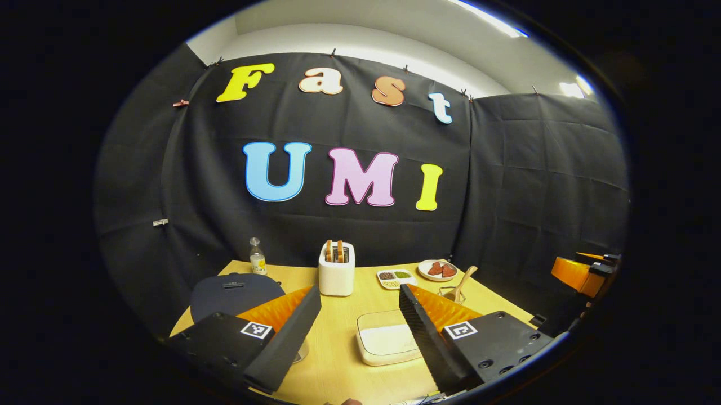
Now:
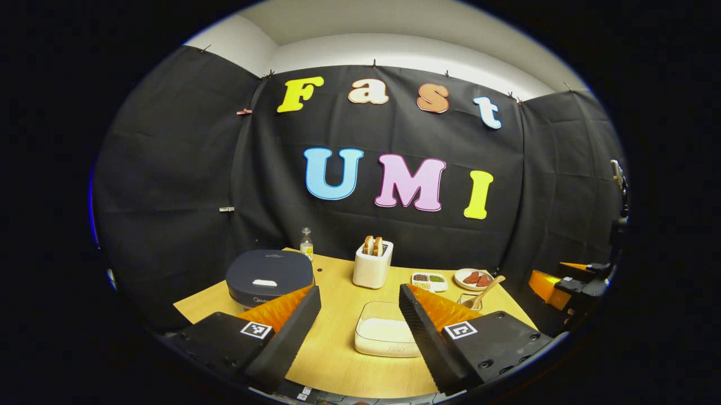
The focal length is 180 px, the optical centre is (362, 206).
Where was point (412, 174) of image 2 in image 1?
[364, 169]
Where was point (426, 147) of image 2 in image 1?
[378, 140]
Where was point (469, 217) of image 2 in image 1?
[421, 210]
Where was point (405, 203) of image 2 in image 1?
[358, 200]
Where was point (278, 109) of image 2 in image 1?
[218, 98]
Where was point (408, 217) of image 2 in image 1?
[361, 214]
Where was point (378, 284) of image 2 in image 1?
[348, 290]
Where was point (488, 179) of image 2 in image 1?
[438, 171]
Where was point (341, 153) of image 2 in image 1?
[286, 147]
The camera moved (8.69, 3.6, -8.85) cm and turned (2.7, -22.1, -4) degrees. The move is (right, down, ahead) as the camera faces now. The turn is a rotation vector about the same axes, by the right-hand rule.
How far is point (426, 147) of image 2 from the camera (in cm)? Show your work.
Same point in image 1: (378, 140)
Lens distortion: too large to triangulate
Depth by eye ≈ 88.5 cm
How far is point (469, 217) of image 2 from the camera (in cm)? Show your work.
Same point in image 1: (421, 210)
Lens distortion: too large to triangulate
Depth by eye ≈ 87.1 cm
